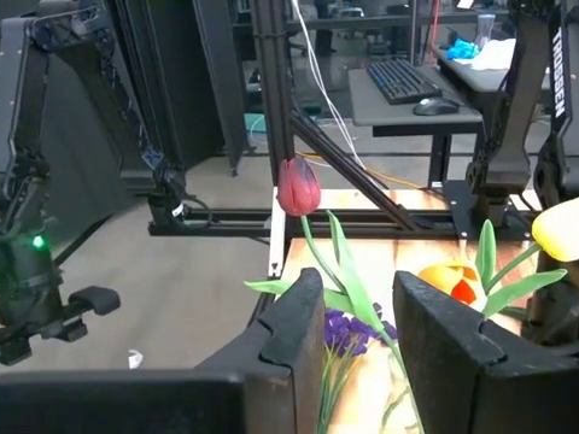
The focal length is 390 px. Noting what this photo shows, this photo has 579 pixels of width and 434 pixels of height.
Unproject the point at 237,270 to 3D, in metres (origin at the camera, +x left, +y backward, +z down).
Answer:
(0.251, -1.949, 0.263)

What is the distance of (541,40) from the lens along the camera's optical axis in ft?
1.410

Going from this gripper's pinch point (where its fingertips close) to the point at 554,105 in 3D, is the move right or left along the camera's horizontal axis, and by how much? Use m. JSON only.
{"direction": "right", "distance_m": 0.240}

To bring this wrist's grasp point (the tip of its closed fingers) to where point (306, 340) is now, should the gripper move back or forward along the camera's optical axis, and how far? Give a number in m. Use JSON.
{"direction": "back", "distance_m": 0.038}

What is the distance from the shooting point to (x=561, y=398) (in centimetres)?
3.9

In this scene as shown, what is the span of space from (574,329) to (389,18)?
9.776 feet

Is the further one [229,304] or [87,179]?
[87,179]

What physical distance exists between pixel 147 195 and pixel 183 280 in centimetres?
126.9

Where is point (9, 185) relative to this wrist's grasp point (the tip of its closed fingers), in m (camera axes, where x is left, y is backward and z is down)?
(0.303, -0.311, -0.051)

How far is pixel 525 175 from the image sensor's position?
0.565m

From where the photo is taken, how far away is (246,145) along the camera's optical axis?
3.087 metres

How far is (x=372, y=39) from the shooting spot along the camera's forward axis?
9.750 ft

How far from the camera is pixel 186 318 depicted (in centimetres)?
170.9

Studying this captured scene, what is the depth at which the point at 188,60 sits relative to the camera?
2655 mm

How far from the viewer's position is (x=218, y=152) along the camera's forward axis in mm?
3113

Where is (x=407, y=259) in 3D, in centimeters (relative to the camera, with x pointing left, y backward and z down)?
(-20.0, -64.5, 7.3)

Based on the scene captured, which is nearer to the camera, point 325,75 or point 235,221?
point 235,221

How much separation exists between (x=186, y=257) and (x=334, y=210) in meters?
1.476

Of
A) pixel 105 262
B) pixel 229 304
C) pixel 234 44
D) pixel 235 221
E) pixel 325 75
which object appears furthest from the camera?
pixel 325 75

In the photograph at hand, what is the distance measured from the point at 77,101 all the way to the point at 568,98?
2260 mm

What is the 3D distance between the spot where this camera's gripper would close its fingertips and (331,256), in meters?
0.569

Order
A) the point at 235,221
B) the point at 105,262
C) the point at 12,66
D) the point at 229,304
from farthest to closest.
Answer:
the point at 105,262
the point at 229,304
the point at 235,221
the point at 12,66

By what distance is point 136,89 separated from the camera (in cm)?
242.6

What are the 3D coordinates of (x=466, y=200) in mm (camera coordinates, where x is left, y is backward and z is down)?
(-340, -719, -31)

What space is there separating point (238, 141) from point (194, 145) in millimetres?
311

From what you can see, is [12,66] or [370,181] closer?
[12,66]

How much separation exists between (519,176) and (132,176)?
24.85 inches
